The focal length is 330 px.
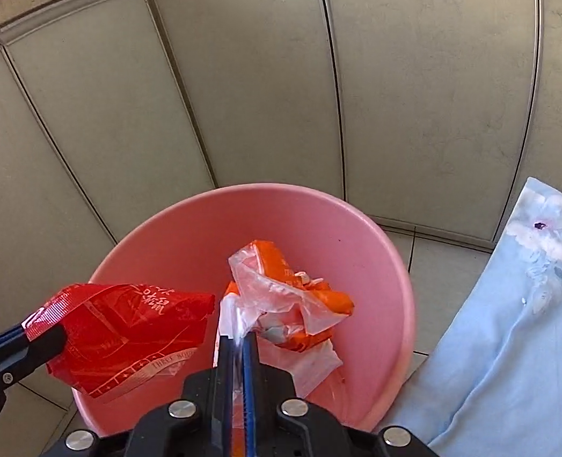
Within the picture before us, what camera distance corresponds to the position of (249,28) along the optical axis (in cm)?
58.6

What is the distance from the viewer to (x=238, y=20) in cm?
57.9

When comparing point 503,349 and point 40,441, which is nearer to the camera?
point 503,349

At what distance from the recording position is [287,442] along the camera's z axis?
0.226 feet

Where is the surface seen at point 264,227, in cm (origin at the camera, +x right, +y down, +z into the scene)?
(-1.4, 0.0, 28.3)

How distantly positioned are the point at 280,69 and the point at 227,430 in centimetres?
68.3

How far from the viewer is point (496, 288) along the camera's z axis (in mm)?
176

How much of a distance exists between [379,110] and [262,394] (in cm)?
64.3

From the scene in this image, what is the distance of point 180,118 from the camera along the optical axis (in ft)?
2.526

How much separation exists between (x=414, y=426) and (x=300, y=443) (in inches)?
3.73

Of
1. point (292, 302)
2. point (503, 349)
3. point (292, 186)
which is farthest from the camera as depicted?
point (292, 186)

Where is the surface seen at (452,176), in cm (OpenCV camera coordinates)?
(37.8, -11.8, 64.9)

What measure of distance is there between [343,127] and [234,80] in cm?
26.2

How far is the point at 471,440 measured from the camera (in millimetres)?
121

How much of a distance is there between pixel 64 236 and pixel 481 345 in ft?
2.066

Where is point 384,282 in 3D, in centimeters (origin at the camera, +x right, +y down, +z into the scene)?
(6.8, 3.3, 20.5)

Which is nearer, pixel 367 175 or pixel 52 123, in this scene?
pixel 52 123

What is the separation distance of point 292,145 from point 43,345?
0.713m

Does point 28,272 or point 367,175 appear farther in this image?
point 367,175

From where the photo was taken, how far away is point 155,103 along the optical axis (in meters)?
0.680

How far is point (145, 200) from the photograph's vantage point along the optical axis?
2.328 ft

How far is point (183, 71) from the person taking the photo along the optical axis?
713mm

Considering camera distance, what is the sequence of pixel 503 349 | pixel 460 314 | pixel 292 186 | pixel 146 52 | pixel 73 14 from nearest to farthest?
pixel 503 349 < pixel 460 314 < pixel 292 186 < pixel 73 14 < pixel 146 52
